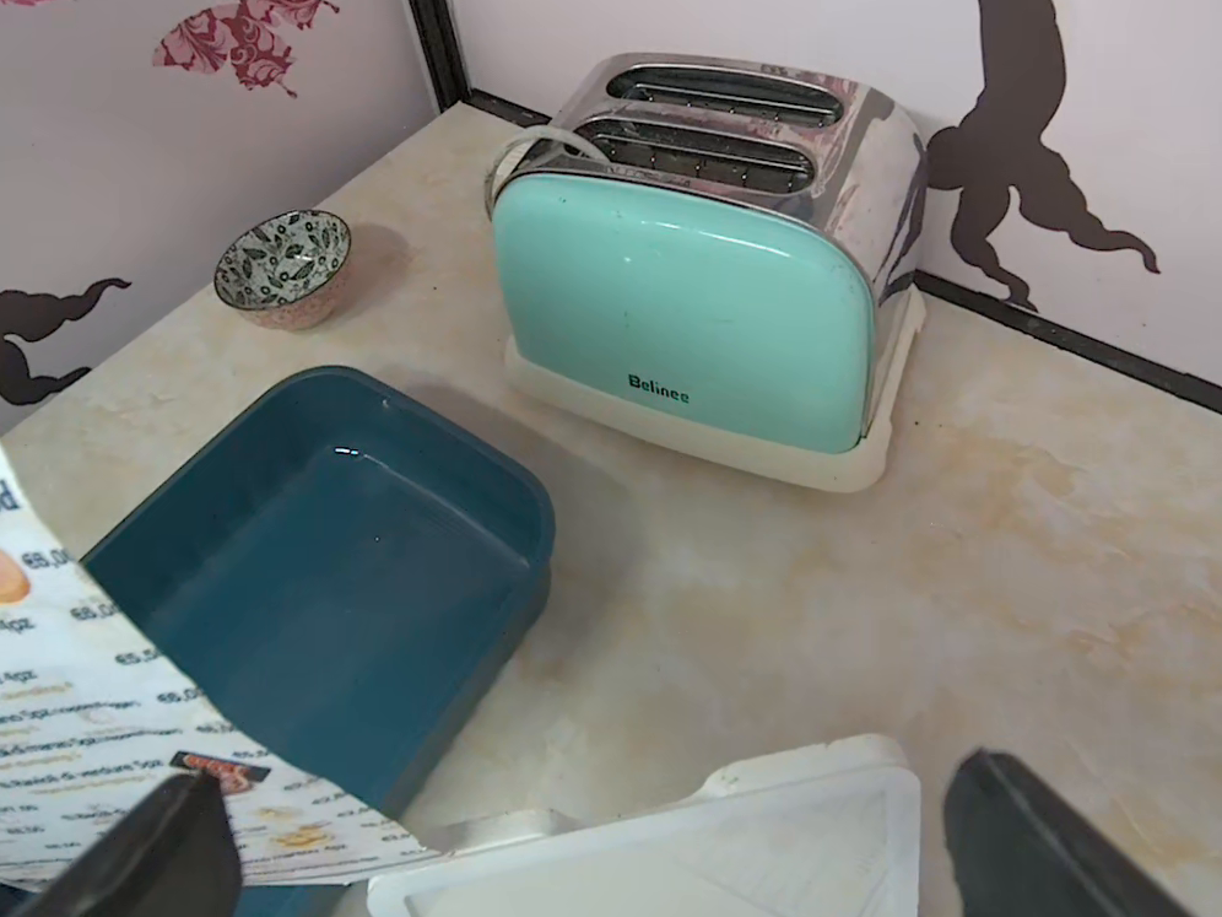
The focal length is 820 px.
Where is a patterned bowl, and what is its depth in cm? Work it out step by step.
Pixel: (297, 297)
Opposite edges: (217, 264), (339, 271)
Size in the image = √((339 - 217)² + (271 - 264)²) = 122 px
Physical size ≈ 10.2 cm
Distance = focal length · physical size / size in the image = 820 · 10.2 / 122 = 68.6 cm
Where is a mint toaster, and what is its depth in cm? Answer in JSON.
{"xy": [707, 215], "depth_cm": 44.9}
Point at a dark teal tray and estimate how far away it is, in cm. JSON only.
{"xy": [330, 568], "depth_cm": 55.3}
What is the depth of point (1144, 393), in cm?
55.6
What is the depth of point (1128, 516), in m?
0.502
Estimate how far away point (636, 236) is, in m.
0.471
